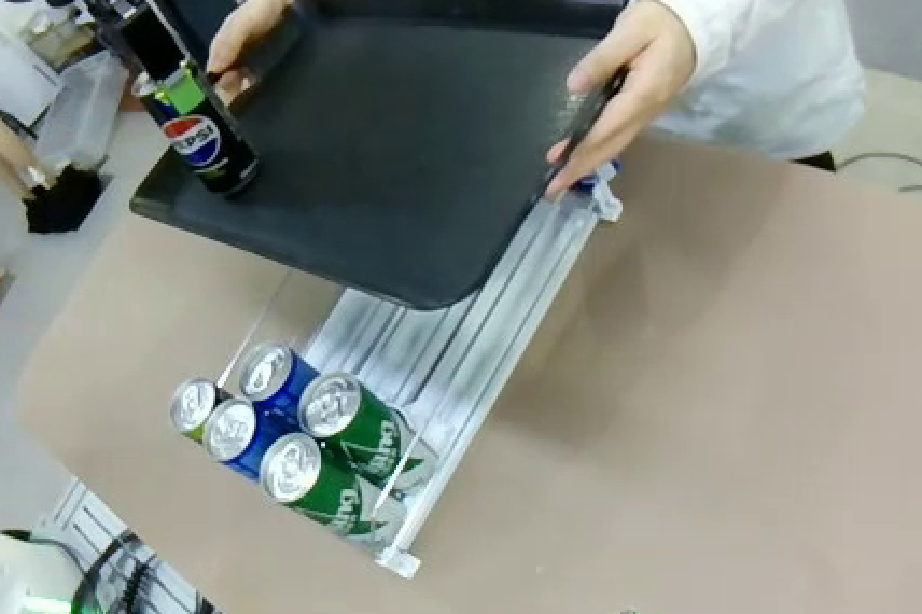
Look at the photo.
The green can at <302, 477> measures 4.5 cm across.
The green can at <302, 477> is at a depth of 54.0 cm.
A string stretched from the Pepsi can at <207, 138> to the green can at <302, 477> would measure 26.4 cm.
